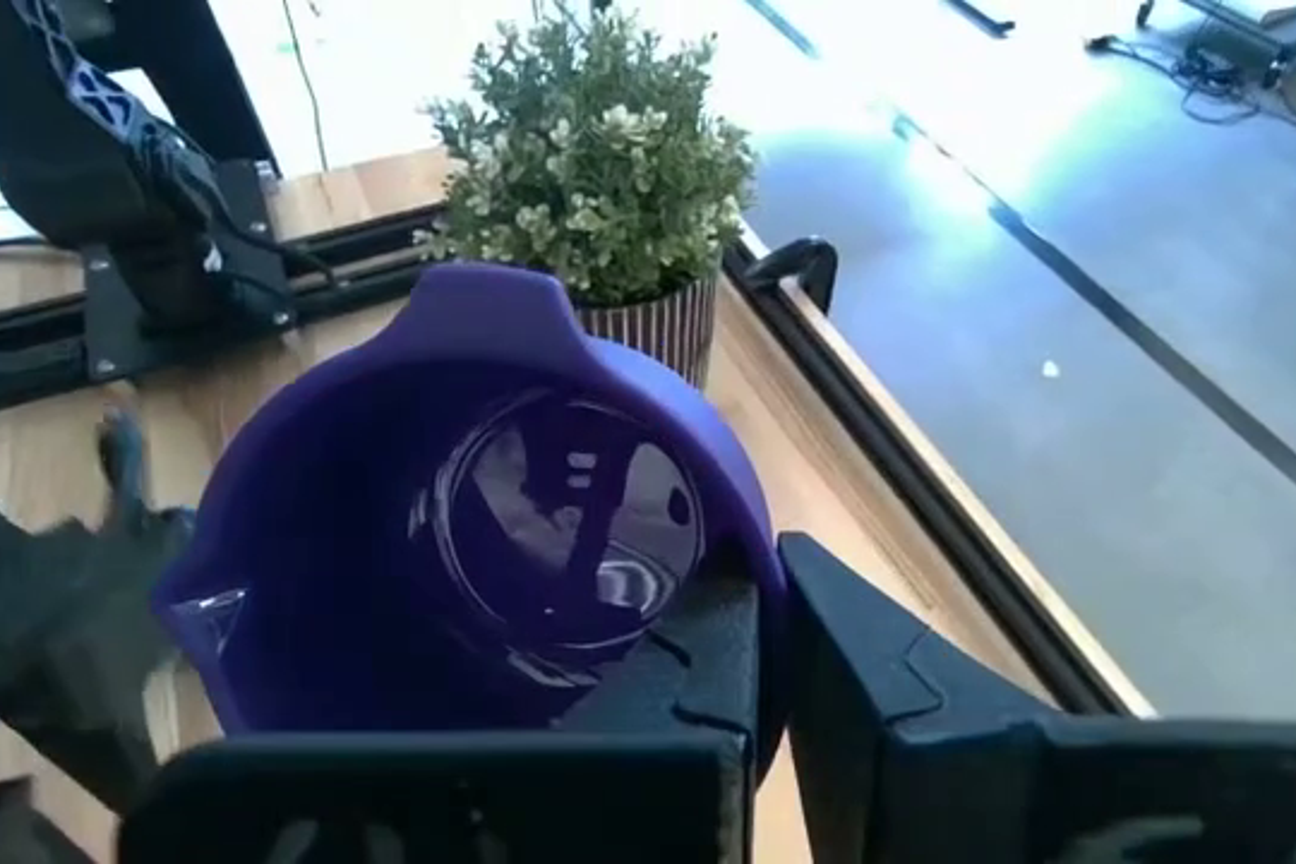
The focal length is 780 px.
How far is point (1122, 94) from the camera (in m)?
2.674
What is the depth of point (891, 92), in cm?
264.1
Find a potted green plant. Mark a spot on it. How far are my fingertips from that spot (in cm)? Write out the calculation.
Where the fingertips would meet: at (768, 567), depth: about 10.9 cm
Potted green plant: at (596, 195), depth: about 35.7 cm
Forward = object depth - fingertip depth = 35.7 - 10.9 = 24.8 cm
Right of the fingertips: about -5.5 cm
Down from the fingertips: about -12.9 cm
Total distance = sqrt(forward^2 + right^2 + down^2) = sqrt(24.8^2 + (-5.5)^2 + (-12.9)^2) = 28.5 cm
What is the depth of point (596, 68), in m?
0.359
